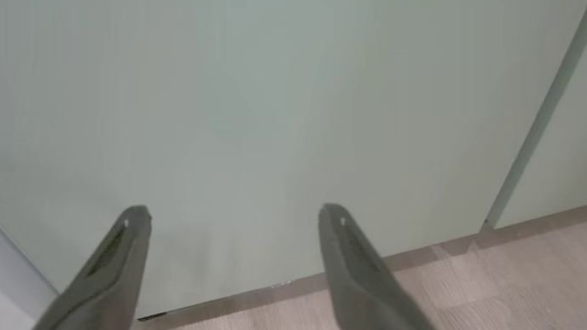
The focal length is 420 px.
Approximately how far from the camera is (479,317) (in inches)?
20.36

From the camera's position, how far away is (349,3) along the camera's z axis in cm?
25.5

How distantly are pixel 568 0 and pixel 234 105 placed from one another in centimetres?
23.5

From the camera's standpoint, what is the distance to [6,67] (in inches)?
8.29

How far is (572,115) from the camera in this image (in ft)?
1.300

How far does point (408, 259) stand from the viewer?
0.577m

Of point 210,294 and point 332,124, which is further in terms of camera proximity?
point 210,294

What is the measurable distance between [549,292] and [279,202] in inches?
15.33

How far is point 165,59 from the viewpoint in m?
0.239

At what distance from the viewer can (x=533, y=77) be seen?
0.348 m

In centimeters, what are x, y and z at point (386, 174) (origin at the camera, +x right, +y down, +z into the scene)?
(7.9, 0.9, 37.5)

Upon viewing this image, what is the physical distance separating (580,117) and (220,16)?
0.338 meters

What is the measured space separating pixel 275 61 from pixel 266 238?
18.0cm

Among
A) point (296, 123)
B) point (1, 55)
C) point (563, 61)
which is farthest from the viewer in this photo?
point (563, 61)

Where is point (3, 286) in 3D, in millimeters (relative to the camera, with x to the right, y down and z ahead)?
(-238, 100, 310)

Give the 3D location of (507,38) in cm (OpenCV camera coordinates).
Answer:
(14.6, -8.6, 31.3)

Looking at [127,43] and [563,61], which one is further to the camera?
[563,61]

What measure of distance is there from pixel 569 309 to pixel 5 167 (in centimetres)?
60.3

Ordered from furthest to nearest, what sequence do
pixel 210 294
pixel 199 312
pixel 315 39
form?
pixel 199 312 > pixel 210 294 > pixel 315 39

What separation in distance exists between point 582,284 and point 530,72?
34.3 cm

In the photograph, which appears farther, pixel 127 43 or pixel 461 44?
pixel 461 44

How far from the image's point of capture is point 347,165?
35.1 cm

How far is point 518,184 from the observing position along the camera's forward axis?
0.446 meters
